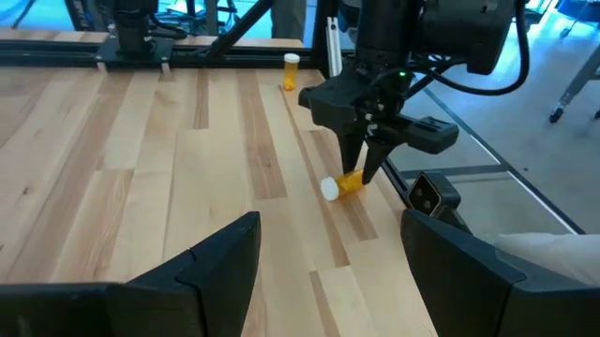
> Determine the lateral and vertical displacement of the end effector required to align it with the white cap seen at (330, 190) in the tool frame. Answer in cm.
Right by 2.2 centimetres; down by 9.1 centimetres
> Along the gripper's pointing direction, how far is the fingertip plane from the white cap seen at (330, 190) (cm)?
Around 24.0 centimetres
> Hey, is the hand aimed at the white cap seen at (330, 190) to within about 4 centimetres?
Nope
